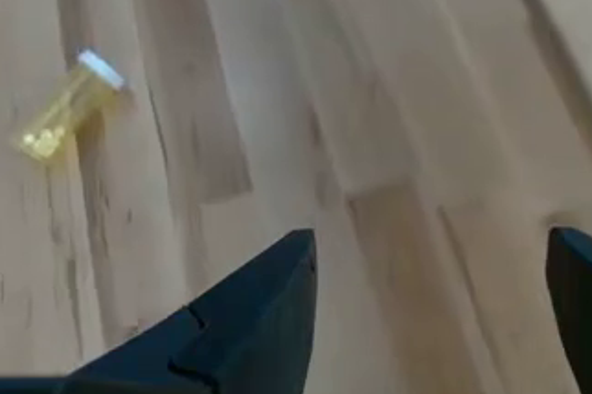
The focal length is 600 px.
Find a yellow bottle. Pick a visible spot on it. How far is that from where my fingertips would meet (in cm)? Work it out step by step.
Where the fingertips would meet: at (443, 250), depth: about 10.9 cm
Yellow bottle: at (92, 83), depth: about 32.3 cm
Forward = object depth - fingertip depth = 32.3 - 10.9 = 21.4 cm
Right of the fingertips: about -17.0 cm
Down from the fingertips: about -5.4 cm
Distance = sqrt(forward^2 + right^2 + down^2) = sqrt(21.4^2 + (-17.0)^2 + (-5.4)^2) = 27.9 cm
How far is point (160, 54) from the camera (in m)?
0.350
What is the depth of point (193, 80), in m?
0.343
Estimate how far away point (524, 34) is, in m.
0.357
